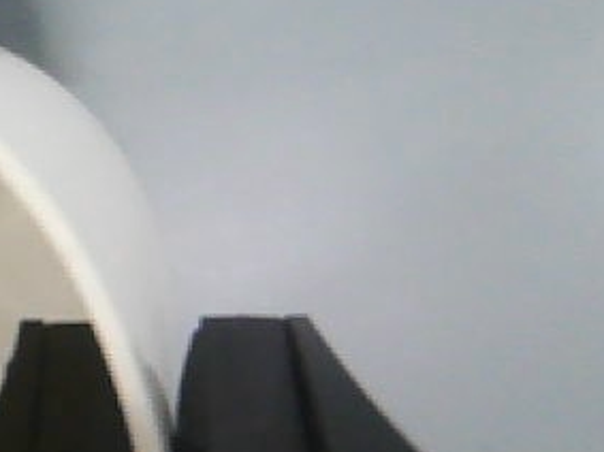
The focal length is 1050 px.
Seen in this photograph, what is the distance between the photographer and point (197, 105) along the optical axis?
4.089 ft

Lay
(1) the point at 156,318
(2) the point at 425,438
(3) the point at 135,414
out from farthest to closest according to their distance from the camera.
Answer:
(2) the point at 425,438 > (1) the point at 156,318 > (3) the point at 135,414

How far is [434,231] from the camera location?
1246 mm

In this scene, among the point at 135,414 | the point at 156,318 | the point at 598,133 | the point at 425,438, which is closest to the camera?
the point at 135,414

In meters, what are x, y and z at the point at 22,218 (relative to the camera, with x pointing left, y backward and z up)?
(0.045, -0.167, 0.001)

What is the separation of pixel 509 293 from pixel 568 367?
97 millimetres

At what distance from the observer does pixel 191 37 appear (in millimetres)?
1277

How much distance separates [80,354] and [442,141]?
119.9 cm

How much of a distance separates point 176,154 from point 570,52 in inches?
20.19

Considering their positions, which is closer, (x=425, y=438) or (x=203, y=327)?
(x=203, y=327)

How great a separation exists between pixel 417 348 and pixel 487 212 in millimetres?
185

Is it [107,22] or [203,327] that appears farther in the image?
[107,22]

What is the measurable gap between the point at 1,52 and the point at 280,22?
118.2 centimetres

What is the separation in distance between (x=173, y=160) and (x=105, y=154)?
1.088 m

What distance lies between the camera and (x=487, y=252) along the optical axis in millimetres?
1248

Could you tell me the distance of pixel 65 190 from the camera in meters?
0.108

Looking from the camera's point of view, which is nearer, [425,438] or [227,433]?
[227,433]

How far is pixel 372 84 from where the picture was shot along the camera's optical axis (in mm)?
1295

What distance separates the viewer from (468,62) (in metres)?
1.325

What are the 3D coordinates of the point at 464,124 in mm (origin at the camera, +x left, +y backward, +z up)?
(-193, -1298, 123)

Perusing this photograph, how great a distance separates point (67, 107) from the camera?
13.8 centimetres

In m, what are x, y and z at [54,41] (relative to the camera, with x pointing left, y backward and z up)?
(0.296, -1.235, 0.221)

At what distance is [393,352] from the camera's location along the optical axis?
119.5 centimetres
